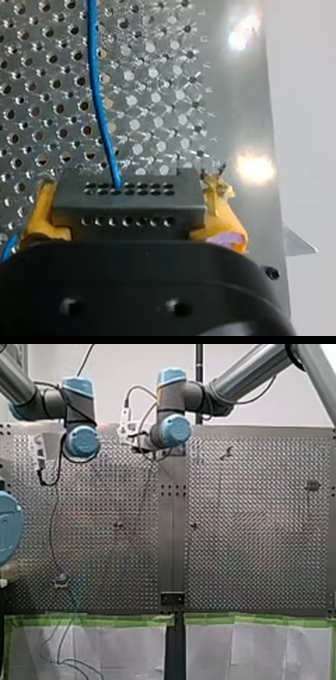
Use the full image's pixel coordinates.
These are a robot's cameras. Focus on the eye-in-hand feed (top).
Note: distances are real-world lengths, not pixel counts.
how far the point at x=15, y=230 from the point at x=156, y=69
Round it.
18 cm

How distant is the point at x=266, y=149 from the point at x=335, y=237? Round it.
11 cm

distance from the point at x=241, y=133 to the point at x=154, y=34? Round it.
11 cm

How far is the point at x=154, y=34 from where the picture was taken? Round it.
36 cm

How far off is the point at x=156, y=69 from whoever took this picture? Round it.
36 cm

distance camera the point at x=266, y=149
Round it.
38 cm

